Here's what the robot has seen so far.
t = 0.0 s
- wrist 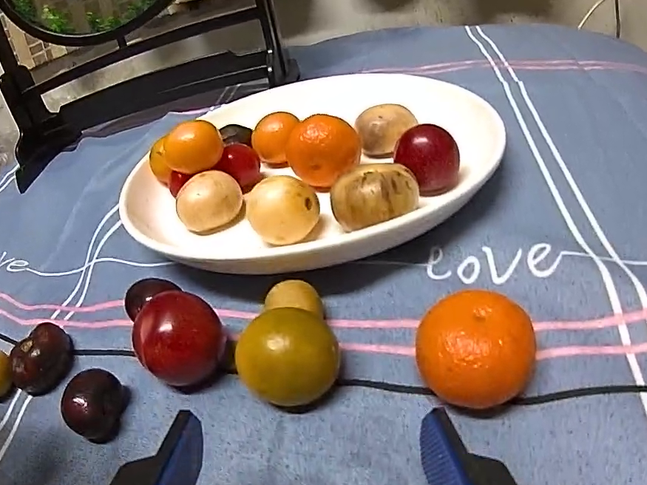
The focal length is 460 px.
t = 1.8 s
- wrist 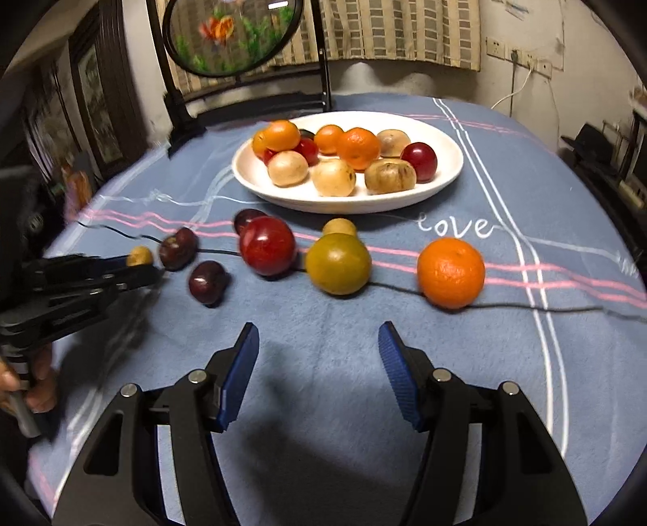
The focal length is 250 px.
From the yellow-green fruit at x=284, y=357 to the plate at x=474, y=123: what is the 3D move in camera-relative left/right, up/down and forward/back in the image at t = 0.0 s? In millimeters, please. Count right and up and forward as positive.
+118, +140, +113

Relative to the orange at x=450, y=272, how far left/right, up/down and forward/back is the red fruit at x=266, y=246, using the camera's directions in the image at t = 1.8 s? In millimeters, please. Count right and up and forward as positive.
-106, +16, +31

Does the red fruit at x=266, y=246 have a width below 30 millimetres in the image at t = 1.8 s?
no

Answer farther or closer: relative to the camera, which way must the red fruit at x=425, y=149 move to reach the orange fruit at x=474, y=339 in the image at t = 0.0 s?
closer

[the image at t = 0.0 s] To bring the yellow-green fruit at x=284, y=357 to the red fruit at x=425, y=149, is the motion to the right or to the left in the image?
right

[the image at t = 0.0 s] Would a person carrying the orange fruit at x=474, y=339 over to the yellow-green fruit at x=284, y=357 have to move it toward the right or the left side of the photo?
left

